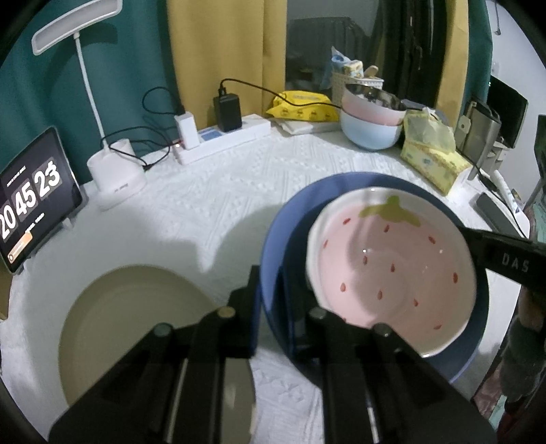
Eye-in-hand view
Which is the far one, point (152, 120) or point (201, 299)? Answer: Point (152, 120)
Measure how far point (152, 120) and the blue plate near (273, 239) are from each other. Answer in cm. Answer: Approximately 37.7 cm
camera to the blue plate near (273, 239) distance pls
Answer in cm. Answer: Approximately 12.2 cm
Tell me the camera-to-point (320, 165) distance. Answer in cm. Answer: Approximately 31.6 cm
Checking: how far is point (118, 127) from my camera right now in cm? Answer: Approximately 28.4 cm
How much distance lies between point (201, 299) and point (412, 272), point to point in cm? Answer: Approximately 16.4 cm
